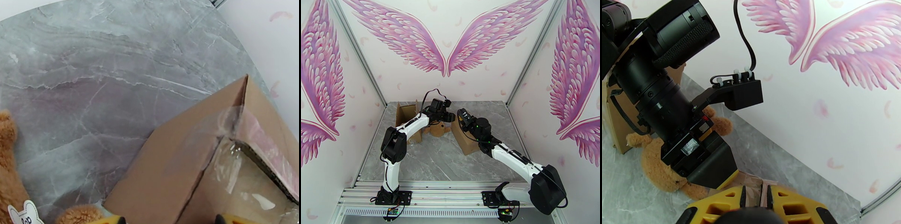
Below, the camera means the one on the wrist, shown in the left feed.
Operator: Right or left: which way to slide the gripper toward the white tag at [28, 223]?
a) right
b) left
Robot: b
